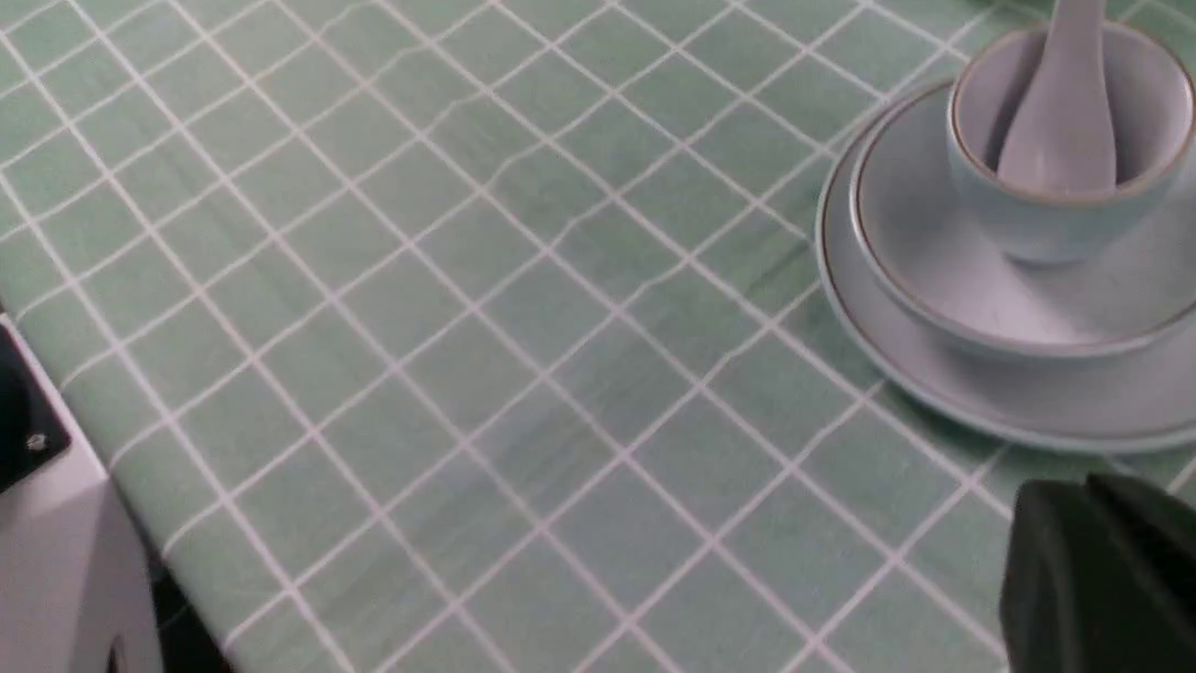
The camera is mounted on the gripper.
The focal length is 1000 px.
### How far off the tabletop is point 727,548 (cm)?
around 0.0 cm

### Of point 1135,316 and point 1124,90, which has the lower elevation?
point 1135,316

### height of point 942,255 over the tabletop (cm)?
around 1.6 cm

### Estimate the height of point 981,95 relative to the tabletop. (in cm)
around 8.2 cm

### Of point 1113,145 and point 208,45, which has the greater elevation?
point 1113,145

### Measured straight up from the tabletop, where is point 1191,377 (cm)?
around 1.7 cm

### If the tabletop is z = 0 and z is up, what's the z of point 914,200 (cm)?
around 2.8 cm

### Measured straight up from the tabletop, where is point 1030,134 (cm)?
around 6.2 cm

